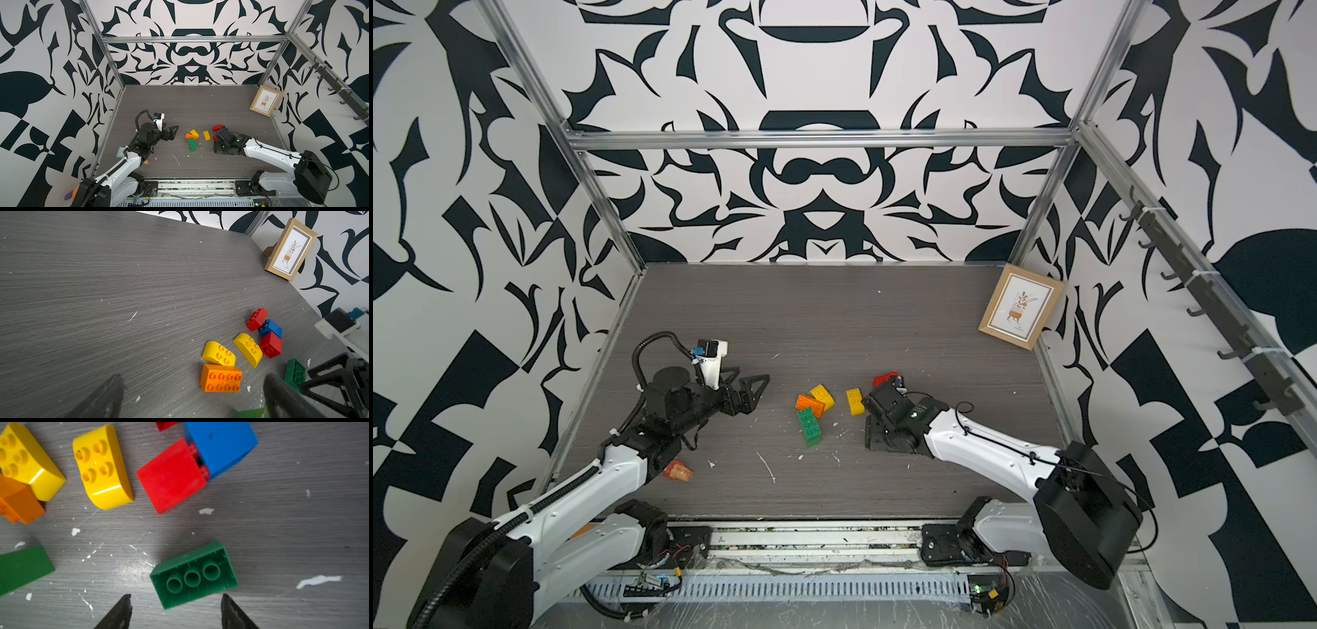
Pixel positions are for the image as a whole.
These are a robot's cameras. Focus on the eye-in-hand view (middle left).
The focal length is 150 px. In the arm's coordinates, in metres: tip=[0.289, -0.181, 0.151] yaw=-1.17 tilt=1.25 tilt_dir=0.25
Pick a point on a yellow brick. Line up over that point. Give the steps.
Yellow brick: pixel (218, 354)
Going straight down, the gripper lands at: (147, 414)
Gap right in the image: about 0.102 m
Gap up in the image: about 0.082 m
Image right, in the arm's axes = (cos(yaw), sin(yaw)) = (cos(-1.17), sin(-1.17)) = (0.390, -0.921)
Image up, in the arm's axes = (-sin(yaw), cos(yaw)) = (0.921, 0.390)
Move = gap right * image right + gap up * image up = 0.102 * (0.390, -0.921) + 0.082 * (0.921, 0.390) = (0.115, -0.062) m
Target = tip + move = (0.289, -0.181) + (0.115, -0.062) = (0.404, -0.243) m
Distance to move = sqrt(0.115^2 + (-0.062)^2) = 0.131 m
Lined up before moving (within 0.02 m)? 0.131 >= 0.02, so no
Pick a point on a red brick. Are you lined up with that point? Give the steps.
Red brick: pixel (257, 319)
Going straight down, the gripper lands at: (147, 414)
Gap right in the image: about 0.211 m
Gap up in the image: about 0.175 m
Image right, in the arm's axes = (cos(yaw), sin(yaw)) = (cos(-1.17), sin(-1.17)) = (0.390, -0.921)
Image up, in the arm's axes = (-sin(yaw), cos(yaw)) = (0.921, 0.390)
Move = gap right * image right + gap up * image up = 0.211 * (0.390, -0.921) + 0.175 * (0.921, 0.390) = (0.243, -0.126) m
Target = tip + move = (0.289, -0.181) + (0.243, -0.126) = (0.532, -0.307) m
Distance to move = sqrt(0.243^2 + (-0.126)^2) = 0.274 m
Lined up (within 0.02 m)? 0.274 >= 0.02, so no
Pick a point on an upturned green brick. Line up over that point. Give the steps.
Upturned green brick: pixel (294, 375)
Going straight down, the gripper lands at: (147, 414)
Gap right in the image: about 0.291 m
Gap up in the image: about 0.077 m
Image right, in the arm's axes = (cos(yaw), sin(yaw)) = (cos(-1.17), sin(-1.17)) = (0.390, -0.921)
Image up, in the arm's axes = (-sin(yaw), cos(yaw)) = (0.921, 0.390)
Move = gap right * image right + gap up * image up = 0.291 * (0.390, -0.921) + 0.077 * (0.921, 0.390) = (0.184, -0.238) m
Target = tip + move = (0.289, -0.181) + (0.184, -0.238) = (0.473, -0.419) m
Distance to move = sqrt(0.184^2 + (-0.238)^2) = 0.301 m
Lined up before moving (within 0.02 m)? 0.301 >= 0.02, so no
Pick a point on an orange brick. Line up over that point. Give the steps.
Orange brick: pixel (221, 378)
Going straight down, the gripper lands at: (147, 414)
Gap right in the image: about 0.098 m
Gap up in the image: about 0.044 m
Image right, in the arm's axes = (cos(yaw), sin(yaw)) = (cos(-1.17), sin(-1.17)) = (0.390, -0.921)
Image up, in the arm's axes = (-sin(yaw), cos(yaw)) = (0.921, 0.390)
Move = gap right * image right + gap up * image up = 0.098 * (0.390, -0.921) + 0.044 * (0.921, 0.390) = (0.079, -0.073) m
Target = tip + move = (0.289, -0.181) + (0.079, -0.073) = (0.368, -0.254) m
Distance to move = sqrt(0.079^2 + (-0.073)^2) = 0.108 m
Lined up before moving (within 0.02 m)? 0.108 >= 0.02, so no
